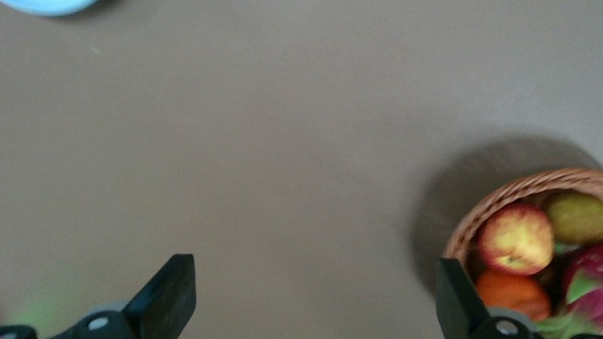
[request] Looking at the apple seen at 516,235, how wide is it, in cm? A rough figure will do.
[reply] The apple seen at 516,235: about 7 centimeters.
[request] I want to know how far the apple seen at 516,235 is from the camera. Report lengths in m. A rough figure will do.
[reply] 0.39 meters, roughly.
